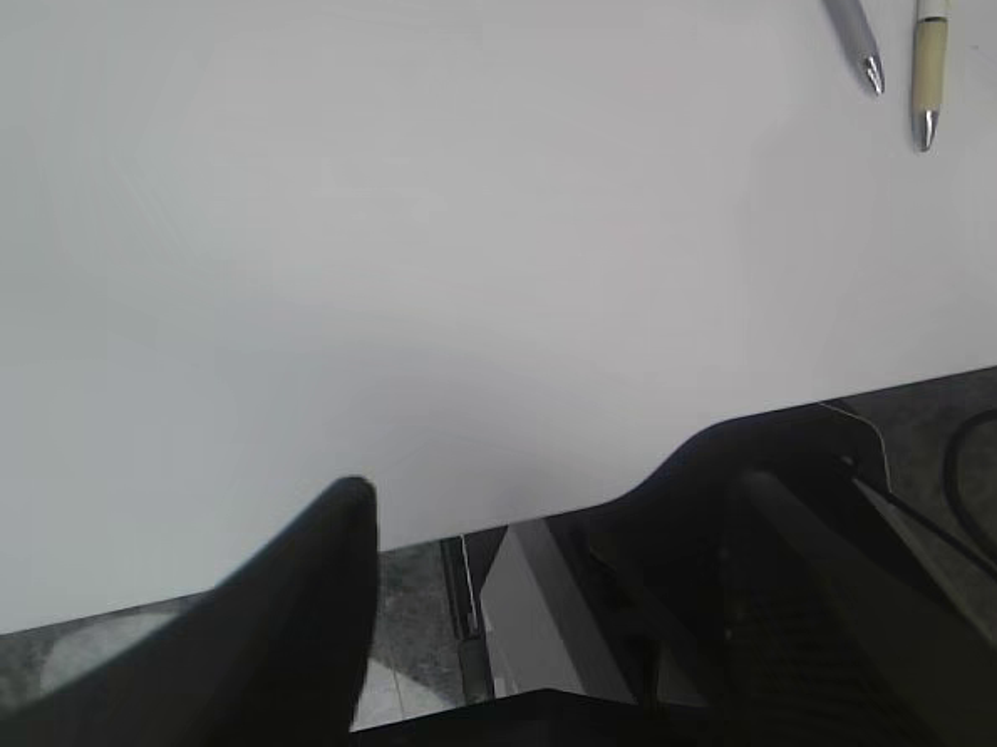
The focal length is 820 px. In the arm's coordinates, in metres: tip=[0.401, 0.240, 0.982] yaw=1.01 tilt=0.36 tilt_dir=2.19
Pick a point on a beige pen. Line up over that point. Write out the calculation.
Beige pen: at (929, 17)
Going straight down, the gripper lands at: (469, 377)
Error right in the image ≈ 0.192 m
Error up in the image ≈ 0.151 m
Image right, in the arm's axes = (cos(yaw), sin(yaw)) = (cos(1.01), sin(1.01)) = (0.532, 0.847)
Image up, in the arm's axes = (-sin(yaw), cos(yaw)) = (-0.847, 0.532)
Move = error right · image right + error up · image up = 0.192 · (0.532, 0.847) + 0.151 · (-0.847, 0.532) = (-0.026, 0.243) m
New position = tip + move = (0.401, 0.240) + (-0.026, 0.243) = (0.375, 0.483) m
Distance to move = √((-0.026)² + 0.243²) = 0.244 m
Lined up before moving (within 0.02 m)? 0.244 ≥ 0.02, so no
